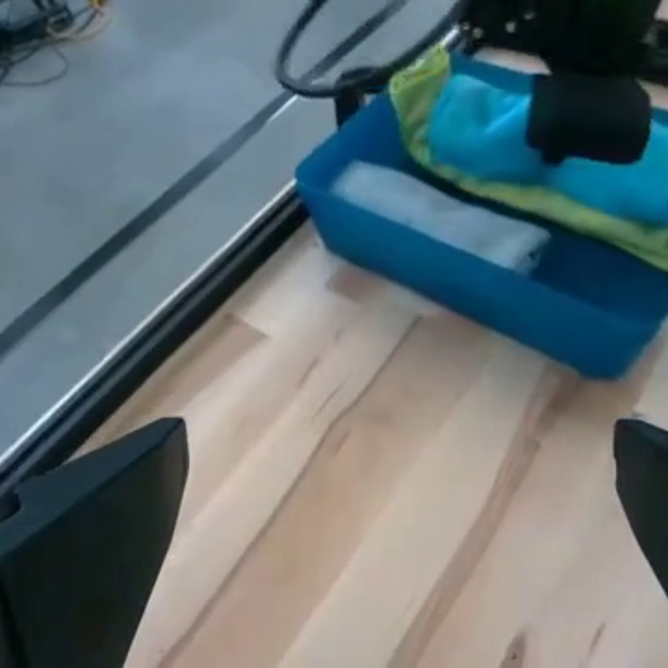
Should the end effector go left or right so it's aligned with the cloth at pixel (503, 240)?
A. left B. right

B. right

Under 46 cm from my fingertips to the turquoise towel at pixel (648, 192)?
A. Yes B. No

A. Yes

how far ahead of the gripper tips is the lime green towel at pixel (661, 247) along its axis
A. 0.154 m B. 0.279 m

B. 0.279 m

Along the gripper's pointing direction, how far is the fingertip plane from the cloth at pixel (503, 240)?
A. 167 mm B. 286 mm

B. 286 mm

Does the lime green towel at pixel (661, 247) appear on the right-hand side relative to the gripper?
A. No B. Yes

B. Yes

